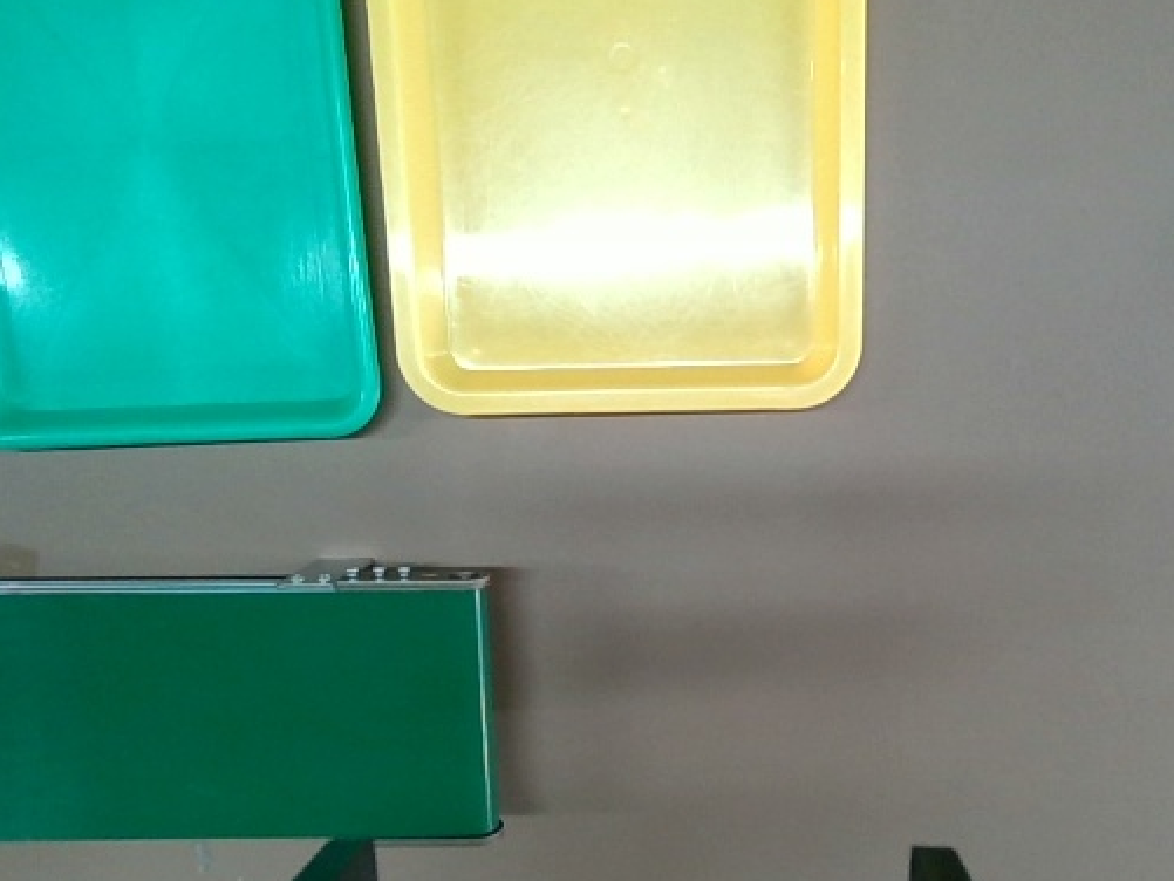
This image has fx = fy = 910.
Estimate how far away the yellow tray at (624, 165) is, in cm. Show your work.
Actual size ≈ 26.3 cm
Edges: (385, 193), (861, 193)
Size in the image = 861 - 385 = 476 px
Distance = focal length * actual size / size in the image = 910 * 26.3 / 476 = 50.3 cm
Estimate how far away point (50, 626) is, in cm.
49.7
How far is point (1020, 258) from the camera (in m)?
0.531
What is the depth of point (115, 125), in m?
0.510
